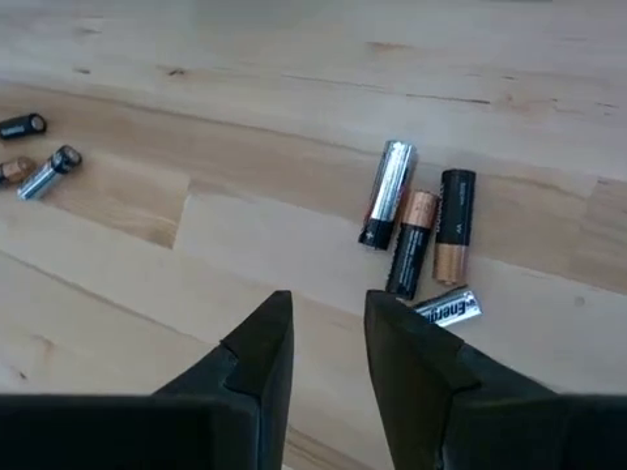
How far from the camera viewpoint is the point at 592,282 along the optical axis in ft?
0.586

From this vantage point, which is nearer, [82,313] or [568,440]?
[568,440]

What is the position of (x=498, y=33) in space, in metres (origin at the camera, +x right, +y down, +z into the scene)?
(0.081, -0.089, 0.193)

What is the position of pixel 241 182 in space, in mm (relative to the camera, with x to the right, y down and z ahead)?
(-40, -29, 233)

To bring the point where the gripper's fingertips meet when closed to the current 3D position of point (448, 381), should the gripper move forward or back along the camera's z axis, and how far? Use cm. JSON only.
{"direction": "back", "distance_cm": 4.6}

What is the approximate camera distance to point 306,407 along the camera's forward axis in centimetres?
21.5

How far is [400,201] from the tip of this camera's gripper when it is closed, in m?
0.103

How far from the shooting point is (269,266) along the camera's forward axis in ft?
0.738

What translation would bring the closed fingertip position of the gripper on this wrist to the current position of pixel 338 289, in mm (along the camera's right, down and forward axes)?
(9, 7, 103)

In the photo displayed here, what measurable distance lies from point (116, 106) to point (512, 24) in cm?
22.4

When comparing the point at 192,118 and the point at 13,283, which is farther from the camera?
the point at 13,283

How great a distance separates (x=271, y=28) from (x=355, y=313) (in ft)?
0.518

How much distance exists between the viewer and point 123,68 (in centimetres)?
26.3

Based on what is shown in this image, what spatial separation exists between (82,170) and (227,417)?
27.5 centimetres

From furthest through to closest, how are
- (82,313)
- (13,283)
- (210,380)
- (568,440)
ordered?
(13,283) → (82,313) → (210,380) → (568,440)

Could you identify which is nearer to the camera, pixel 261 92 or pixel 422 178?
pixel 422 178

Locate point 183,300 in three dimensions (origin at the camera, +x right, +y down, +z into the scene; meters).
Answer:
(-0.075, 0.038, 0.242)

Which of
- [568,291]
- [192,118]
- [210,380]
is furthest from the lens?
[192,118]

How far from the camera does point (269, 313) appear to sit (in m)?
0.091

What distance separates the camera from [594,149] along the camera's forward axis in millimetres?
180

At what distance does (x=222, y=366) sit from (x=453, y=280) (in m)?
0.139

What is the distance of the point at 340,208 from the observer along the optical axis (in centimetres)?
21.4

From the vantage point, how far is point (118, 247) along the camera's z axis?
0.259 m

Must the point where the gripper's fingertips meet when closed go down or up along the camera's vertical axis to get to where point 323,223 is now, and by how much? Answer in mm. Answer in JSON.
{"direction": "up", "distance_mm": 25}

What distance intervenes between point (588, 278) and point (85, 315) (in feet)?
0.903

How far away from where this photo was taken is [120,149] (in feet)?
0.856

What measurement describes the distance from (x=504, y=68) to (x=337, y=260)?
114mm
